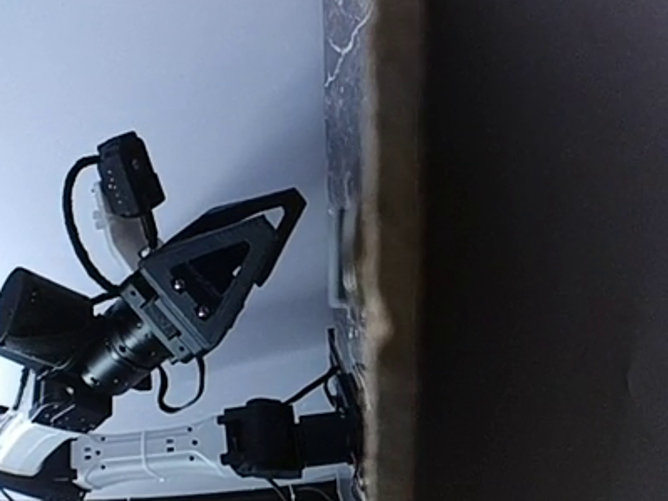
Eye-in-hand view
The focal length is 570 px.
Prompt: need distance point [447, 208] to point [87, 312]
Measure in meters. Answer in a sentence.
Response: The segment joining point [447, 208] and point [87, 312] has a length of 0.259 m.

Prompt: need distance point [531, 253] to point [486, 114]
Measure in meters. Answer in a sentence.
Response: The segment joining point [531, 253] and point [486, 114] has a length of 0.068 m.

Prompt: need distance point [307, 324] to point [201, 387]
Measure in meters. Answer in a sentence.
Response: The segment joining point [307, 324] and point [201, 387] has a length of 0.178 m.

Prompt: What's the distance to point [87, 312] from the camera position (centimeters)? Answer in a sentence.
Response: From the viewpoint of this photo, point [87, 312] is 38.4 cm away.

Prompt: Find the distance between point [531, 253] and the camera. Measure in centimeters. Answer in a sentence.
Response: The estimated depth of point [531, 253] from the camera is 21.0 cm.

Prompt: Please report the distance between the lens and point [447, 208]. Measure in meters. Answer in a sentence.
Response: Looking through the camera, point [447, 208] is about 0.302 m away.

